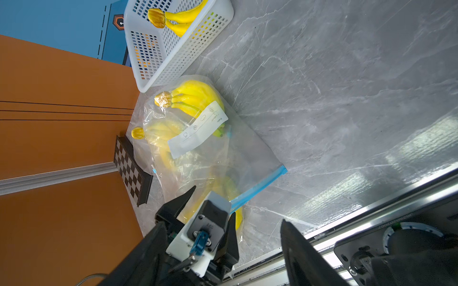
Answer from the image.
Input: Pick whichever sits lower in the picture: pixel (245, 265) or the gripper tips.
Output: pixel (245, 265)
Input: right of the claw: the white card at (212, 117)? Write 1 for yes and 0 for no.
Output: 0
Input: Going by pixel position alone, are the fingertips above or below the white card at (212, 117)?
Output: below
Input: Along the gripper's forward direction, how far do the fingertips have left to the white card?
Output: 25.5cm
